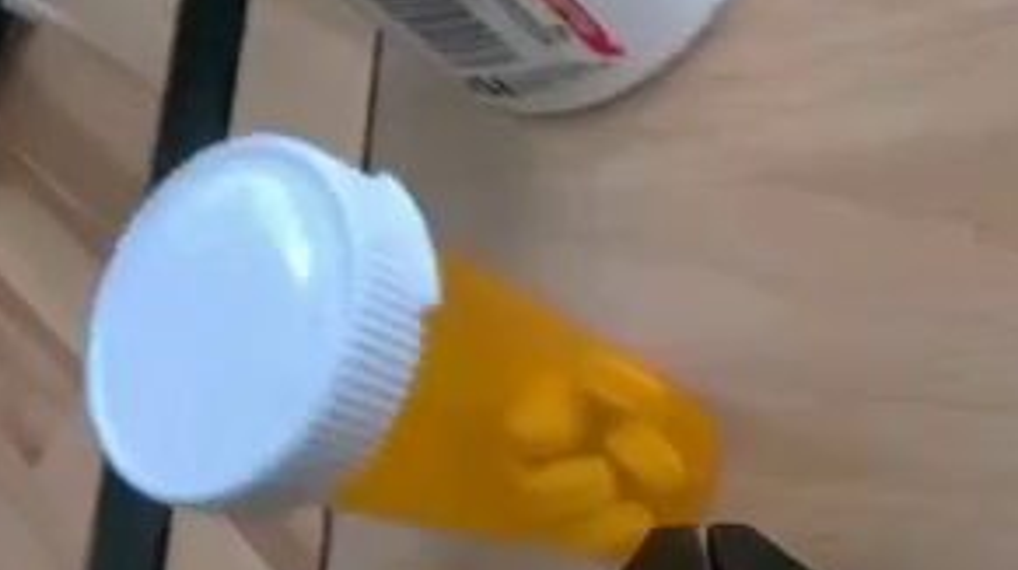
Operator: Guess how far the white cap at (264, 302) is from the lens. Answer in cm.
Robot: 8.2 centimetres
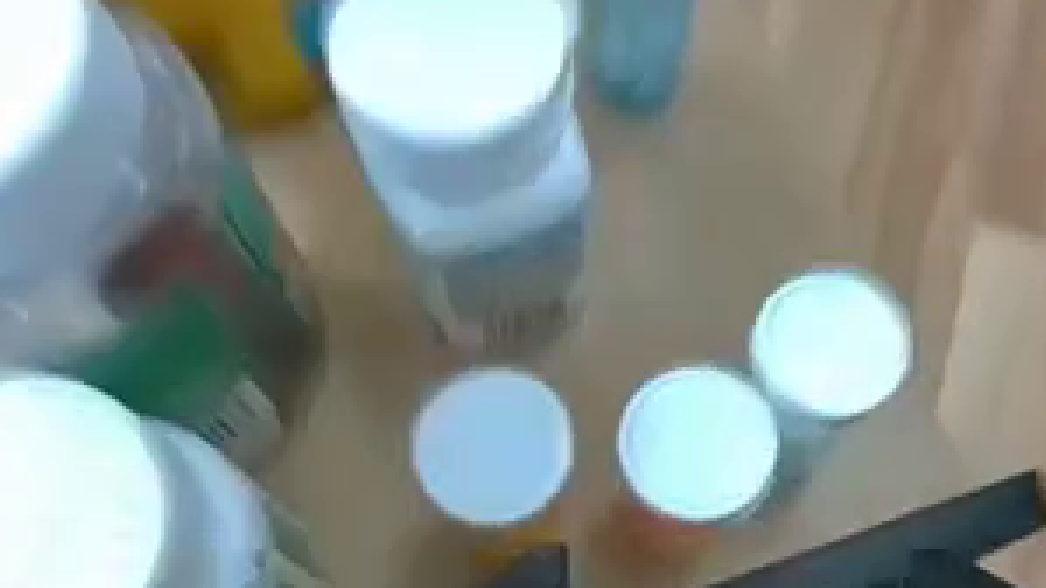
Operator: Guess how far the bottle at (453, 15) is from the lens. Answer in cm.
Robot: 17.3 centimetres
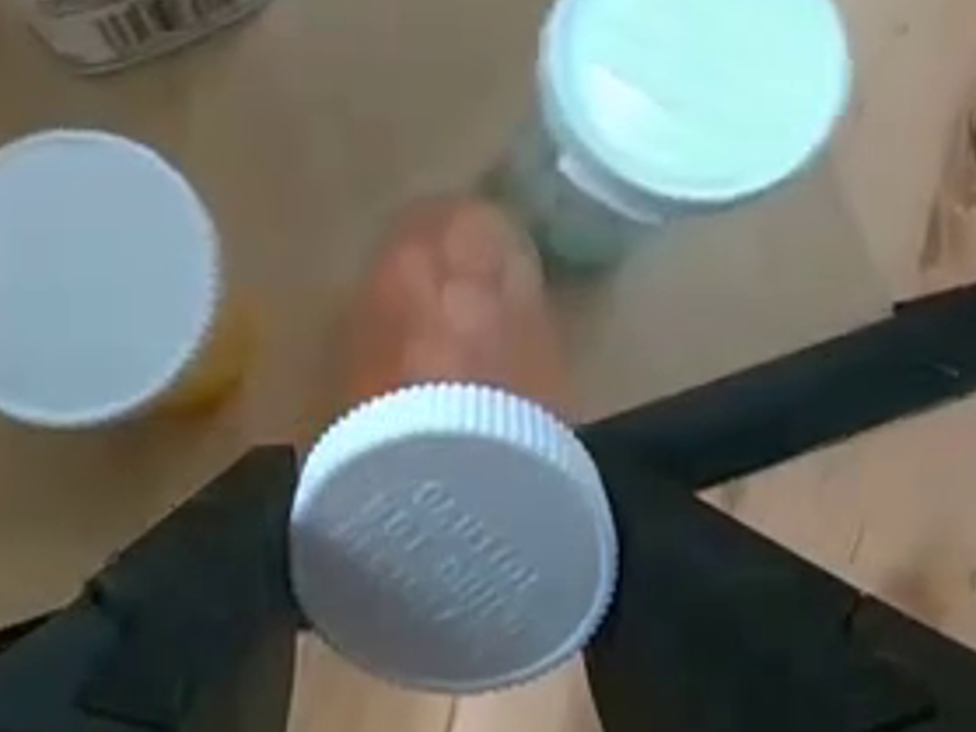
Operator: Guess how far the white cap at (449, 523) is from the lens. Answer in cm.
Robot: 8.4 centimetres
